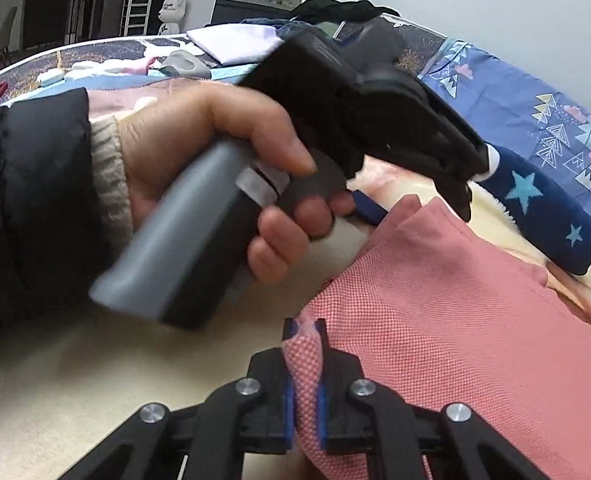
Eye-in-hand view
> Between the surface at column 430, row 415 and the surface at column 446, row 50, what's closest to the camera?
surface at column 430, row 415
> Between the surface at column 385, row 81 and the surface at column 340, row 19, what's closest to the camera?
surface at column 385, row 81
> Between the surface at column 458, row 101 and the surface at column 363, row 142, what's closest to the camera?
surface at column 363, row 142
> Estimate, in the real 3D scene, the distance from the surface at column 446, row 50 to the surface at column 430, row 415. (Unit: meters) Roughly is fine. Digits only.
1.29
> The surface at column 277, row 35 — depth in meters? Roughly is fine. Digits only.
0.92
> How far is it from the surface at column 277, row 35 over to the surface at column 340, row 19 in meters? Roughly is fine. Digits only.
0.46
